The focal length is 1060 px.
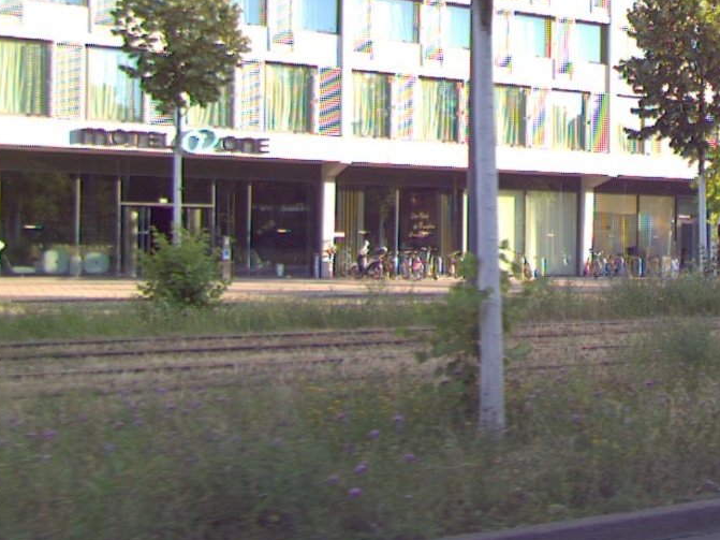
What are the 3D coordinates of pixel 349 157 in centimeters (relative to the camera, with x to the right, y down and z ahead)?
(-31, -418, 4177)

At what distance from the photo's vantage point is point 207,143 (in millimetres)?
37672

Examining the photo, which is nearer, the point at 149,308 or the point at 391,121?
the point at 149,308

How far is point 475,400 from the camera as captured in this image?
250 inches

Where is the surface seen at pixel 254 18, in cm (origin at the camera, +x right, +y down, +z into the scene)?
(-350, -847, 3816)

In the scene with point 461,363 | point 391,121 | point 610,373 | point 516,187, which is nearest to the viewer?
point 461,363

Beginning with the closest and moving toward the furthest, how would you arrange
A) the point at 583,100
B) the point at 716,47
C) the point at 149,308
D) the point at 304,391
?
1. the point at 304,391
2. the point at 149,308
3. the point at 716,47
4. the point at 583,100

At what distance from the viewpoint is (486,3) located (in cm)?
628

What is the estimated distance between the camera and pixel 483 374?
6361 mm

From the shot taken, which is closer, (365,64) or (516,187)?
(365,64)

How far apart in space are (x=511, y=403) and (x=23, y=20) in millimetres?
32431

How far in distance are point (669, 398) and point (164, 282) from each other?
10.6m

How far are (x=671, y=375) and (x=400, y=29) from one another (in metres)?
33.6

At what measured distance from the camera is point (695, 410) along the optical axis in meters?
6.36

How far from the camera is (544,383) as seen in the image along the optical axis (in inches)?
261

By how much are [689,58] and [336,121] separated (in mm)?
20218

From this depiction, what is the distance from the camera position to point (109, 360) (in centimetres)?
1098

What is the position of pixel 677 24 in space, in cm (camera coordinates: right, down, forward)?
(615, -461, 1977)

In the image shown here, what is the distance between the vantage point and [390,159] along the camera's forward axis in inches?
1663

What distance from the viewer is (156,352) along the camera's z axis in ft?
36.5

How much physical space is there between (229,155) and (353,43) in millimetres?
5972

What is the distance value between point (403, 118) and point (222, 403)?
3311 cm

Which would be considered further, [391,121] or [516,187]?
[516,187]
